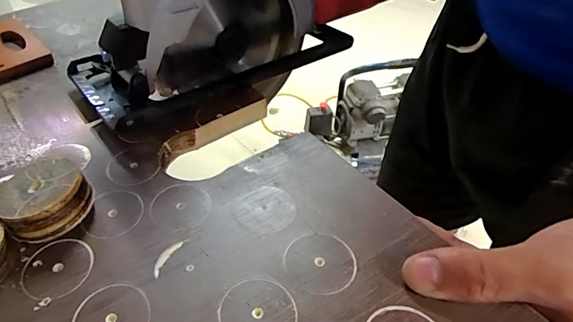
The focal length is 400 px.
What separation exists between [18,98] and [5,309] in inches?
7.66

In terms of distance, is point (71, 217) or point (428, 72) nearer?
point (71, 217)

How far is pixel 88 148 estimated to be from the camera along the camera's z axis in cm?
25.7

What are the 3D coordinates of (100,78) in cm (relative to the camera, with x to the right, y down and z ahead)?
(-15.6, -6.9, 32.0)

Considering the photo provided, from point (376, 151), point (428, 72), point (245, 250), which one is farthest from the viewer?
point (376, 151)

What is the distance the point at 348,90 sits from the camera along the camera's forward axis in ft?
4.13

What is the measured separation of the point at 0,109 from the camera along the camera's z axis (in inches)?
11.26

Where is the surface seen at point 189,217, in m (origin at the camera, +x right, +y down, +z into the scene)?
(-0.054, 0.031, 0.216)

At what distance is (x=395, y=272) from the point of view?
0.20 m

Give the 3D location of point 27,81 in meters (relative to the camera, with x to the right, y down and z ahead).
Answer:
(-0.221, -0.068, 0.318)

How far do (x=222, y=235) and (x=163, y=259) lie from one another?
0.03 m

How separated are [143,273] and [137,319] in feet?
0.08

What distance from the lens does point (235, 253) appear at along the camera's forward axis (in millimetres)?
202

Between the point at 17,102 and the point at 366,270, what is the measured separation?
11.26 inches

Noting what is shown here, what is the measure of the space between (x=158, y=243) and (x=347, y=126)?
1127 millimetres

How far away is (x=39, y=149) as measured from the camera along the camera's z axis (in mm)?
253

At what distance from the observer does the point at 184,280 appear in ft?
0.62

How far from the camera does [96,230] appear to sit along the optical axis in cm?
20.7

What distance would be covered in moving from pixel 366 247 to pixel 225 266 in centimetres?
7.1

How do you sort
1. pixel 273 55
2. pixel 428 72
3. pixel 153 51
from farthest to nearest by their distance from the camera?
pixel 428 72 > pixel 273 55 > pixel 153 51

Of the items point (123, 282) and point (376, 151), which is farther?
point (376, 151)

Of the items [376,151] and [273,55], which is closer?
[273,55]

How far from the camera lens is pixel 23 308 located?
0.17 m
